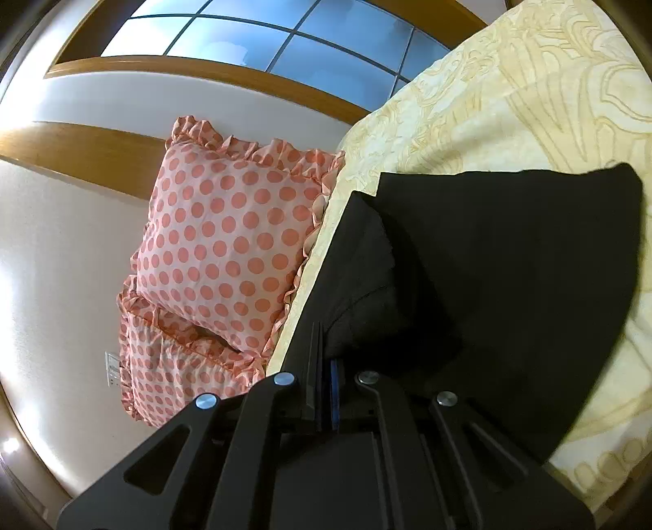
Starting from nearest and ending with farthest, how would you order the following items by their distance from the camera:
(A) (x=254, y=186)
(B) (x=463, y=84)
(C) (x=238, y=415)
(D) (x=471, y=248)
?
(C) (x=238, y=415), (D) (x=471, y=248), (B) (x=463, y=84), (A) (x=254, y=186)

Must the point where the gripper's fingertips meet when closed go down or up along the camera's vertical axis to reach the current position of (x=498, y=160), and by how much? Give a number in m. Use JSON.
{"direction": "up", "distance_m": 0.083}

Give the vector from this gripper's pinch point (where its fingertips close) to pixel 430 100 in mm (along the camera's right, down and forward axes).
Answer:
(81, -166, 25)

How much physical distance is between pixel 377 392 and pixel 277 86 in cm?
66.5

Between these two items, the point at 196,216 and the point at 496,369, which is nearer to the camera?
the point at 496,369

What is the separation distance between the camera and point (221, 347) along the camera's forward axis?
22.08 inches

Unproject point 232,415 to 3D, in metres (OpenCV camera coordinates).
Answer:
(-0.029, 0.047, 0.065)

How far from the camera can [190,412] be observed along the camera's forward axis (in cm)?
5.9

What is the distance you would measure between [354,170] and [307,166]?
6.64 inches

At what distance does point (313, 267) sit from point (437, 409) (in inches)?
11.52

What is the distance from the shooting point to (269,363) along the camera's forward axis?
17.01 inches

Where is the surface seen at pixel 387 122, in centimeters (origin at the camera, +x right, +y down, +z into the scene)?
(6.5, -15.1, 23.0)

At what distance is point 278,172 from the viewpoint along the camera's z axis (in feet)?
1.316

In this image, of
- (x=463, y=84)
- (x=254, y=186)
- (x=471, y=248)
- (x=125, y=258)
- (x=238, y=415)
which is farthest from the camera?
(x=125, y=258)

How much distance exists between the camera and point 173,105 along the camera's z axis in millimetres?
454

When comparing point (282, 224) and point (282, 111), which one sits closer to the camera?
point (282, 224)

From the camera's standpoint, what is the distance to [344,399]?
72 millimetres

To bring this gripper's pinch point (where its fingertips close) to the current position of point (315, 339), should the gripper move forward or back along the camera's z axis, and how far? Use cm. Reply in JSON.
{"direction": "back", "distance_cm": 2.4}

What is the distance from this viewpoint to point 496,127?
79 millimetres

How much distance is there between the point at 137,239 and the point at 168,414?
486mm

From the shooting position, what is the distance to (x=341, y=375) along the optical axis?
84 mm

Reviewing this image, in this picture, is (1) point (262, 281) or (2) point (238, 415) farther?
(1) point (262, 281)

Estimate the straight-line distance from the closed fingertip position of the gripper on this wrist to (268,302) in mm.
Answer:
315

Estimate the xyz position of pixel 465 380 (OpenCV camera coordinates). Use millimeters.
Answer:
(55, 45, 80)

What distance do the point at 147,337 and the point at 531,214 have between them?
2.301ft

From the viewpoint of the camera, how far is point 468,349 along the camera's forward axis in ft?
0.280

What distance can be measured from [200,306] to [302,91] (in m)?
0.548
